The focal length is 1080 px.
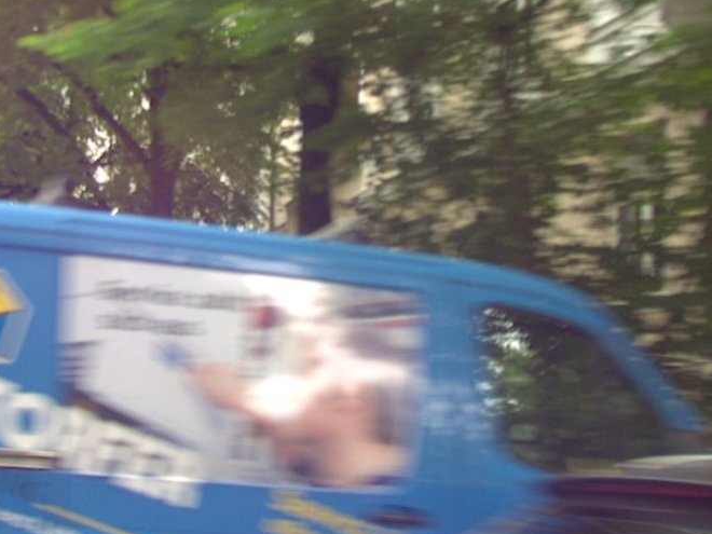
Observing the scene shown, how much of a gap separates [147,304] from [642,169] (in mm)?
4837

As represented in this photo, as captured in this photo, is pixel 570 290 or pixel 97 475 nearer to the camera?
pixel 97 475

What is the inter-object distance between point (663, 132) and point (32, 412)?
7111 millimetres

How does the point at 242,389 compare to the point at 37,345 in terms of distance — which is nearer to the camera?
the point at 37,345

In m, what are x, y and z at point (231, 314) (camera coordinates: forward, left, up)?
(3.89, 0.45, -0.16)

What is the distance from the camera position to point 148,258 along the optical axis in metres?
3.81

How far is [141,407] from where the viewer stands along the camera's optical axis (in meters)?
3.67

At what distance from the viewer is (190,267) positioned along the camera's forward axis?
387 cm

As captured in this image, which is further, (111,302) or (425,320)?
(425,320)

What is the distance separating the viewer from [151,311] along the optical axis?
3.76 m

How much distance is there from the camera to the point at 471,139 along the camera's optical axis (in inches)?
316

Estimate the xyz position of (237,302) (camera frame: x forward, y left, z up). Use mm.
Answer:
(3906, 424, -122)

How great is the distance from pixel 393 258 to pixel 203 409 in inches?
38.4

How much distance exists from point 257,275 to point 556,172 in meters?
4.40

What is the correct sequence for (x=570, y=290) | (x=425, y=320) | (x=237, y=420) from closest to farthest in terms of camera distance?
(x=237, y=420) → (x=425, y=320) → (x=570, y=290)

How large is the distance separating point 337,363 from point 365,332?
172mm

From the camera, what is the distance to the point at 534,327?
432 cm

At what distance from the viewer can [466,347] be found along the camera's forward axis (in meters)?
4.25

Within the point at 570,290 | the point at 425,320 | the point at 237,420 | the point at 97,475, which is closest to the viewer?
the point at 97,475

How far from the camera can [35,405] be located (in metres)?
3.50

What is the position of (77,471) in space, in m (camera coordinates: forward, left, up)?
(3.51, 0.93, -0.66)

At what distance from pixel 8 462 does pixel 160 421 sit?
55 centimetres

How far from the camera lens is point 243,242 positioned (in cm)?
399
